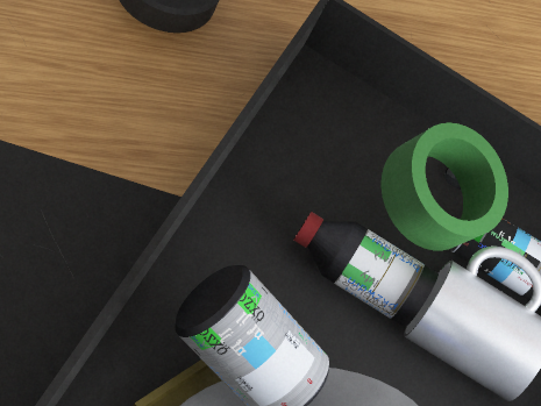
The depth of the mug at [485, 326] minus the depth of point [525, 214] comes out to -0.6 ft.
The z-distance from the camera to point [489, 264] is 3.8 ft.
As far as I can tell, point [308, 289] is 3.6 ft from the camera.
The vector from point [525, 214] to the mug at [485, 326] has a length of 0.7 ft.
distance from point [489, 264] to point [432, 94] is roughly 0.6 ft
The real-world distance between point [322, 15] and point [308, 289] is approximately 0.9 ft.
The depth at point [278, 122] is 3.9 ft.
